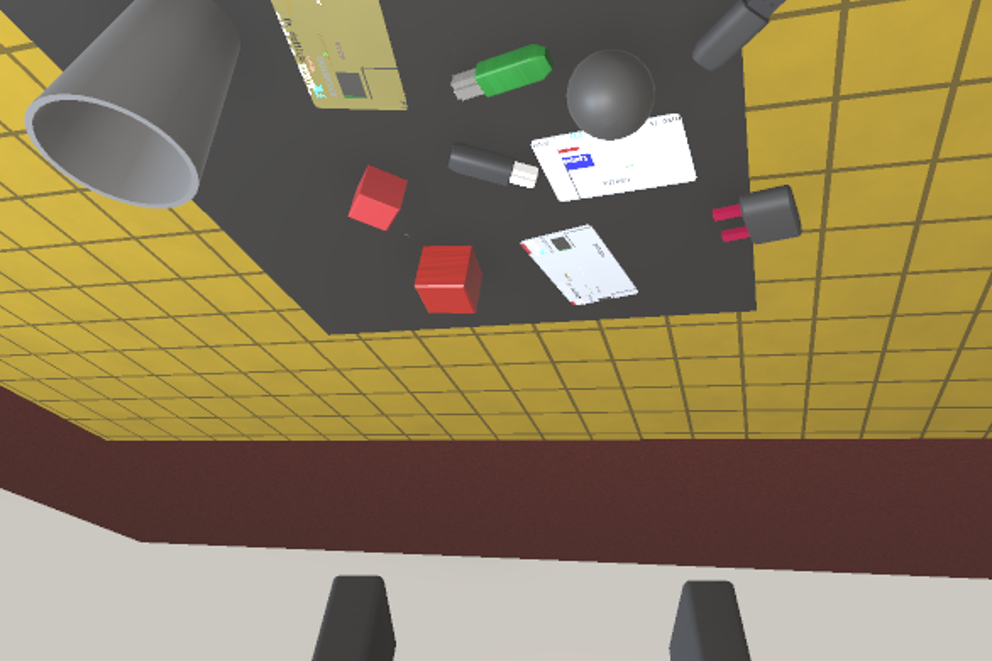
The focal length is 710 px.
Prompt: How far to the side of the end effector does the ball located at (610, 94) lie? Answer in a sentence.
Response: The TCP must translate sideways to align with the ball located at (610, 94), by 3.1 centimetres right.

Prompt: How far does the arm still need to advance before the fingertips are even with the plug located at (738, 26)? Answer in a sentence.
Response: Moving straight along its axis, the tool tip reaches the level of the plug located at (738, 26) after 26.8 centimetres.

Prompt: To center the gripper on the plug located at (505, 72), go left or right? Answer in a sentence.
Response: In this image, the plug located at (505, 72) sits on the gripper's left.

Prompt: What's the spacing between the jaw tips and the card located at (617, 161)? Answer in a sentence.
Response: Measured at the fingertips, my distance to the card located at (617, 161) is 33.0 centimetres.

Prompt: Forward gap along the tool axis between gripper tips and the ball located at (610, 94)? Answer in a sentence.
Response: In the gripper's forward direction, the gap from the tips to the ball located at (610, 94) measures 25.6 centimetres.

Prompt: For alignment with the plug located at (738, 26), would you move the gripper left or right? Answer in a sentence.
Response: To line up with the plug located at (738, 26), the gripper must shift right.

